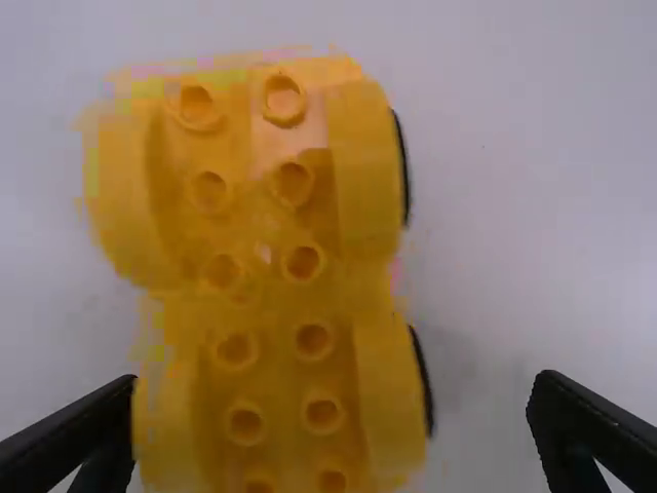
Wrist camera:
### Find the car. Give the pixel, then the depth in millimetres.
<268, 329>, 78 millimetres

